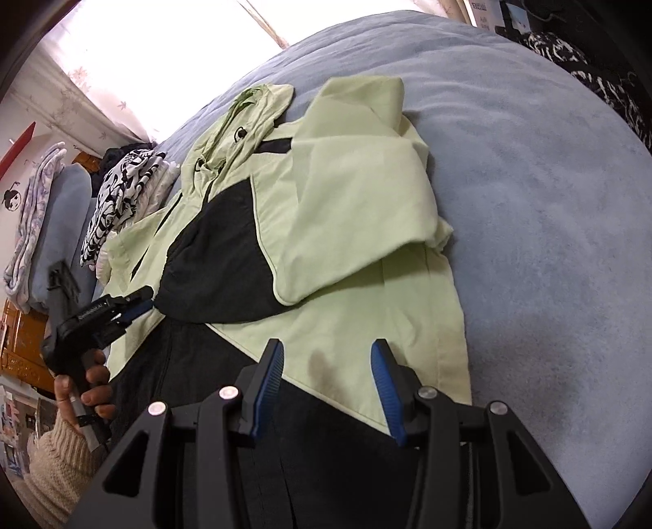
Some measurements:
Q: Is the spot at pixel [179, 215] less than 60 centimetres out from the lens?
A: Yes.
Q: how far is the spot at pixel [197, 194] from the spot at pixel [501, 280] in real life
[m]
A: 0.424 metres or so.
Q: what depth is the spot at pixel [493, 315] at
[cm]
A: Looks like 11.0 centimetres.
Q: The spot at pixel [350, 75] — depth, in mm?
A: The camera is 318 millimetres from the spot at pixel [350, 75].
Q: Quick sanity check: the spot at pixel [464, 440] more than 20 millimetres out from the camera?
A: Yes.
